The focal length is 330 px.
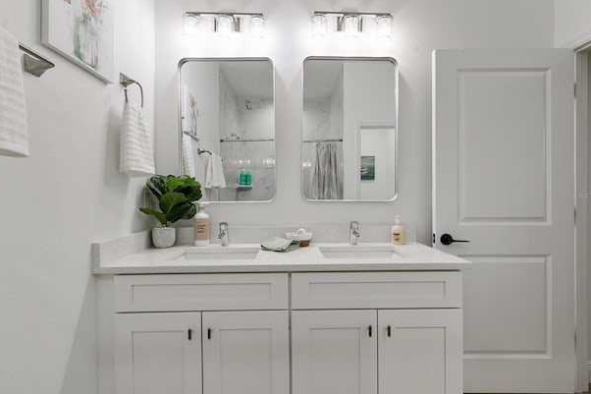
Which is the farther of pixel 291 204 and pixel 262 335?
pixel 291 204

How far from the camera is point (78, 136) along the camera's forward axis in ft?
4.07

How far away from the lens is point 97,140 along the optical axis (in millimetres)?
1373

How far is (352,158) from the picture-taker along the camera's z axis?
194cm

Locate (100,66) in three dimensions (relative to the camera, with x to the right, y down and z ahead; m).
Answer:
(-0.80, -0.54, 1.35)

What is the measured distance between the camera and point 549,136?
1.83 meters

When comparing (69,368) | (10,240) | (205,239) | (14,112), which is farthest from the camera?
(205,239)

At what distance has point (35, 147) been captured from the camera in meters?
1.03

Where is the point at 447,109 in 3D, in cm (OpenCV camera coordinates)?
(84, -49, 185)

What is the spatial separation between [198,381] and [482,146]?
6.00 ft

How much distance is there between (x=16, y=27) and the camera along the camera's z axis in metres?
0.97

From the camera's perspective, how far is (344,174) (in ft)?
6.40

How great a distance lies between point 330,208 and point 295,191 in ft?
0.77

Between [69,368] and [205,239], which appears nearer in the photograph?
[69,368]

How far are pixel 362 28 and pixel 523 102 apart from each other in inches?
39.0

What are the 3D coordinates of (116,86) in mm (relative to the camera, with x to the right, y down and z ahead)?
(-822, -504, 1506)

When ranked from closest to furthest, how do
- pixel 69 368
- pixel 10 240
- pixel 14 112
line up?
pixel 14 112 → pixel 10 240 → pixel 69 368

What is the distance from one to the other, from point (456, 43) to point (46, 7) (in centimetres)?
202

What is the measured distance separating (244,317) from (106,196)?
0.80 m

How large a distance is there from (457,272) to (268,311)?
2.68ft

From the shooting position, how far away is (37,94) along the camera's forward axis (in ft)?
3.41

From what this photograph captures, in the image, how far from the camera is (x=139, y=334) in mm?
1357

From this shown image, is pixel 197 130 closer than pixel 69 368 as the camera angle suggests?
No
